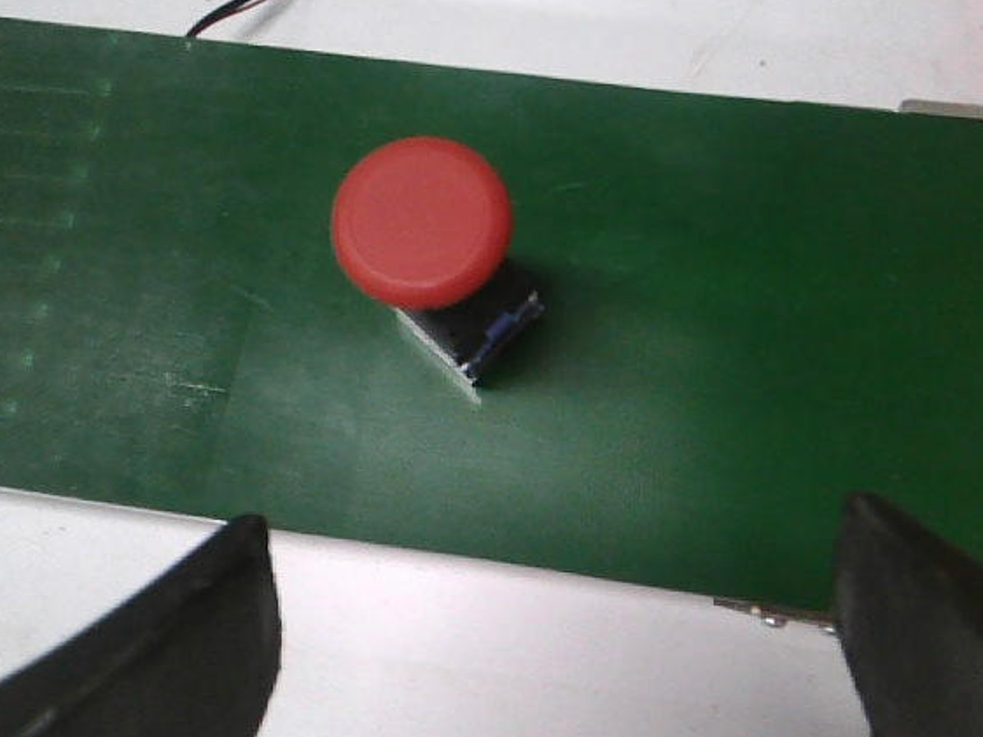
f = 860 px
Tell the distance of the fingers tips to the red button.

About 8.7 cm.

